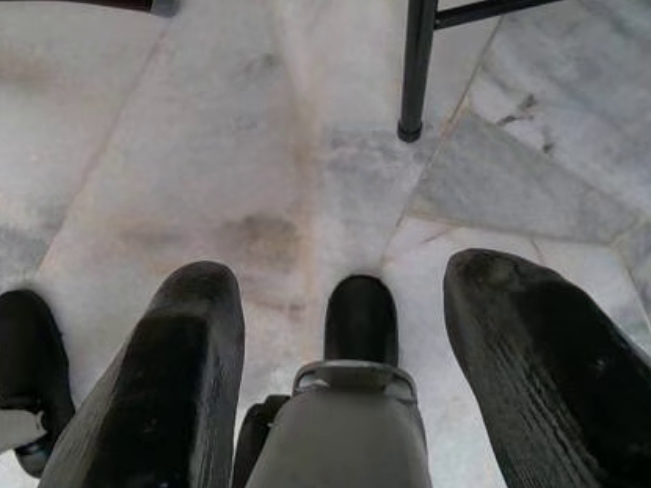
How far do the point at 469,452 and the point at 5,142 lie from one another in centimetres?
58.6

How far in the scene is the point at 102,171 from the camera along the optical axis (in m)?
0.667

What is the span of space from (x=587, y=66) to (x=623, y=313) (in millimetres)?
249

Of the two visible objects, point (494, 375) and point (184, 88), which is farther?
point (184, 88)

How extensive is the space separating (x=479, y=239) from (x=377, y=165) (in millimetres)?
127

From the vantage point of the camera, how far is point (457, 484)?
0.651 m

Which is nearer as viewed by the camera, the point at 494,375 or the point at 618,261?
the point at 494,375

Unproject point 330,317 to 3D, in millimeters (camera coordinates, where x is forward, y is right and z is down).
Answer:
(642, 4, 74)

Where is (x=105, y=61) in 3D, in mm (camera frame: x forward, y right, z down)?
(671, -239, -197)

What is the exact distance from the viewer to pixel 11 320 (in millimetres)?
638

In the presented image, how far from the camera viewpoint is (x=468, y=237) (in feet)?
2.148

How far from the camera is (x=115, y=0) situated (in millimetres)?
619

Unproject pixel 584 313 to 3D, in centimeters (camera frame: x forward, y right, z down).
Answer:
(7.5, 2.9, 0.8)

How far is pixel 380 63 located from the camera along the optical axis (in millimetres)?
660

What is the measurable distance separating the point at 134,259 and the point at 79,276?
0.206 ft

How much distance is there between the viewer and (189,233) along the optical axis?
0.662m

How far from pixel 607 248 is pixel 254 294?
0.356m

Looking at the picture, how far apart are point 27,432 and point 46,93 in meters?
0.353

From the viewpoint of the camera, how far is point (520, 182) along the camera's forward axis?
65.6cm

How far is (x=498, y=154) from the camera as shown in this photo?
25.83 inches
